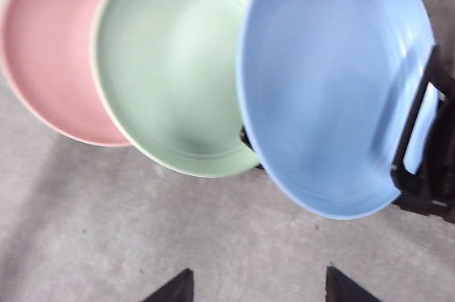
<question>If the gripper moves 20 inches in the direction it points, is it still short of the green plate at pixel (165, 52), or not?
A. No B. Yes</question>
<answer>A. No</answer>
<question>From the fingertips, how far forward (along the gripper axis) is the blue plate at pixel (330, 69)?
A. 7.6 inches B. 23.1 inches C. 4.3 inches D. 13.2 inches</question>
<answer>A. 7.6 inches</answer>
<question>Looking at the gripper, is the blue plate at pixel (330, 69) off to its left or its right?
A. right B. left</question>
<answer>A. right</answer>
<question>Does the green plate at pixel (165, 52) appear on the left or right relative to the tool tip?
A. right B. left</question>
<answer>B. left</answer>
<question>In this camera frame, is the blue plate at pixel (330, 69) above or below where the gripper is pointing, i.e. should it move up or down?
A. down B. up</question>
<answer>B. up</answer>
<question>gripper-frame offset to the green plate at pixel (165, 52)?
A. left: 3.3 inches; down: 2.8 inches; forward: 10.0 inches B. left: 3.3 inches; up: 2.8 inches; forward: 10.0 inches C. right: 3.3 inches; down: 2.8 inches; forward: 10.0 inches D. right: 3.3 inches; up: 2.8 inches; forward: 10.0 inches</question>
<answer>B. left: 3.3 inches; up: 2.8 inches; forward: 10.0 inches</answer>
